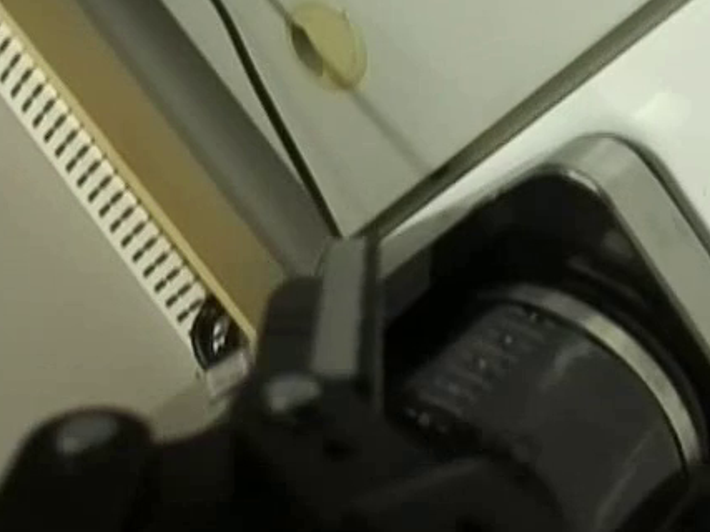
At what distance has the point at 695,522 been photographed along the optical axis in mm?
535

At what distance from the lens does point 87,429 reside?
11.3 centimetres

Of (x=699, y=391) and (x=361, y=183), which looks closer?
(x=699, y=391)

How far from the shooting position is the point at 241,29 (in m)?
0.89

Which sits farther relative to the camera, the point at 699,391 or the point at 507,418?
the point at 699,391

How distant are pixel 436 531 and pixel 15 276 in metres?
0.71

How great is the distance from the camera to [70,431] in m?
0.11

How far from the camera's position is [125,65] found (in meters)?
0.83

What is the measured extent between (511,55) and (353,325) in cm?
65.2

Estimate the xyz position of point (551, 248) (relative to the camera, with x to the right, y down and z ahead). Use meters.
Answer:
(0.099, -0.009, 0.608)

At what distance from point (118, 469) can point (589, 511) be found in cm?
40.9

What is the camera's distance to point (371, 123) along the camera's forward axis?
0.86 meters

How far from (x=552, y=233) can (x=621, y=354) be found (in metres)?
0.08

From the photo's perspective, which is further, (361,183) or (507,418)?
(361,183)

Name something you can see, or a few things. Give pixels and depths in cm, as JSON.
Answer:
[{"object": "carafe", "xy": [546, 403], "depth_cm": 51.5}]

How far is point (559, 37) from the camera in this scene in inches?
29.11

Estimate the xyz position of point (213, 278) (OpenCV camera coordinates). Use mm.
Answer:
(-86, 7, 762)

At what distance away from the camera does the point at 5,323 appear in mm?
755
